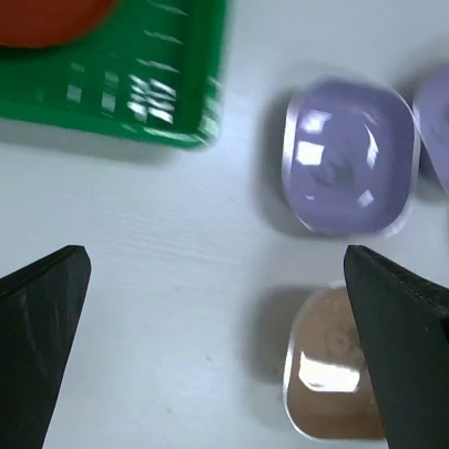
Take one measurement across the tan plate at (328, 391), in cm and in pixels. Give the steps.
Actual size ≈ 12.8 cm
Edge pixels: (304, 305), (339, 438)
Size in the image = √((339 − 304)² + (438 − 305)²) = 138 px
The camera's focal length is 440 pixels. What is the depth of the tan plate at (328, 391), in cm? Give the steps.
Distance from the camera = focal length × actual size / size in the image = 440 × 12.8 / 138 = 40.8 cm
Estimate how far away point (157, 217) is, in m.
0.376
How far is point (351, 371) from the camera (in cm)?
44.7
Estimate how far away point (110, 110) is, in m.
0.357
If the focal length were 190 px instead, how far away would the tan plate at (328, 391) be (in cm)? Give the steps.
Distance from the camera = focal length × actual size / size in the image = 190 × 12.8 / 138 = 17.6 cm
